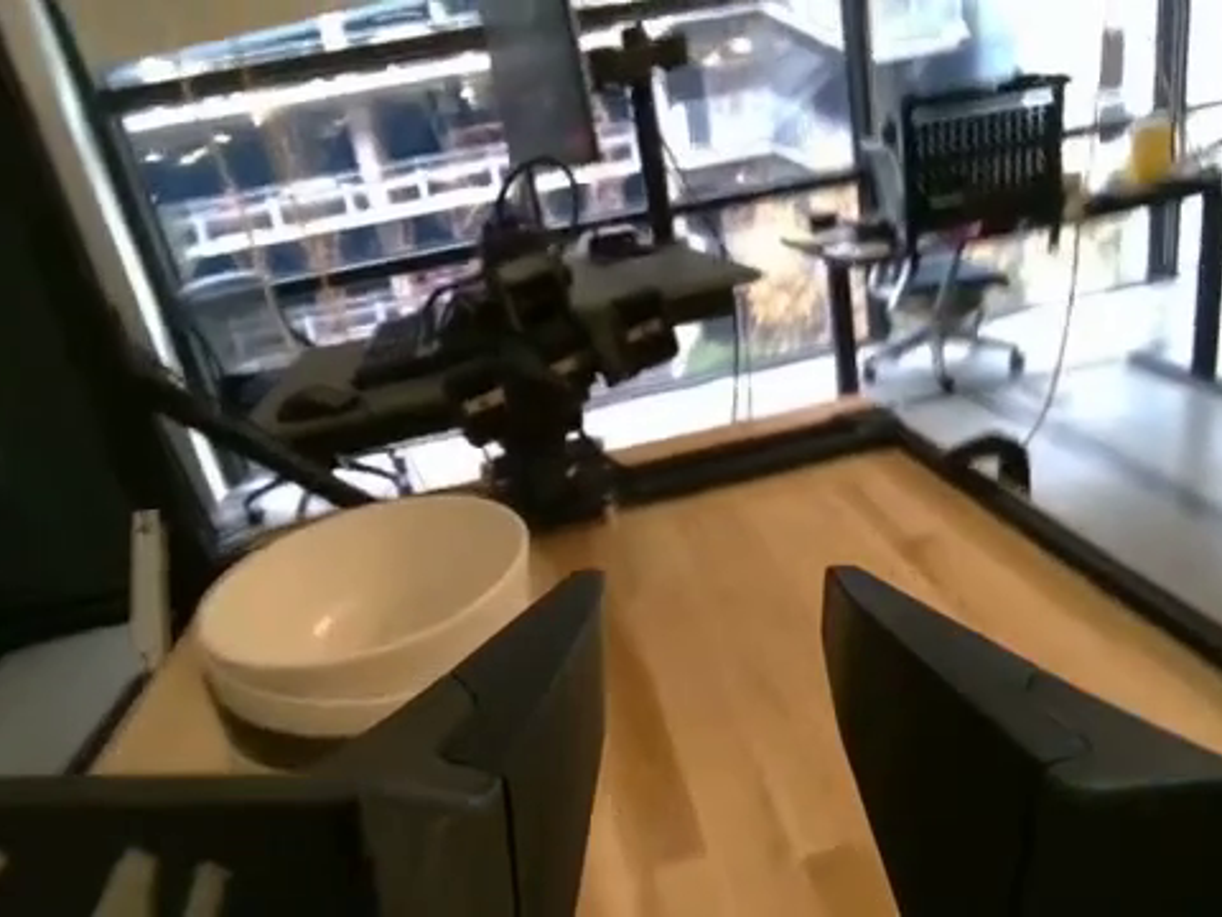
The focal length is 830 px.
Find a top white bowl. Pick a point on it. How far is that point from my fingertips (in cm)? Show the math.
Where the fingertips would meet: at (727, 601), depth ≈ 10.9 cm
Top white bowl: at (362, 602), depth ≈ 43.3 cm
Forward = object depth - fingertip depth = 43.3 - 10.9 = 32.4 cm
Right of the fingertips ≈ -15.9 cm
Down from the fingertips ≈ 5.6 cm
Total distance = √(forward² + right² + down²) = √(32.4² + (-15.9)² + 5.6²) = 36.5 cm
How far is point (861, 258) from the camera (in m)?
2.561
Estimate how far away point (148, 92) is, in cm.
332.6
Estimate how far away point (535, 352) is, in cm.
65.7
